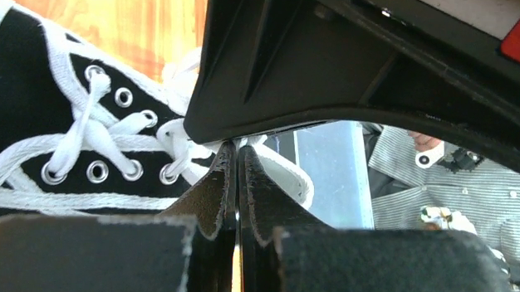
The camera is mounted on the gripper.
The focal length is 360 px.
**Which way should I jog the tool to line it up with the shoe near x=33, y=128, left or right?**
Left for the shoe near x=33, y=128.

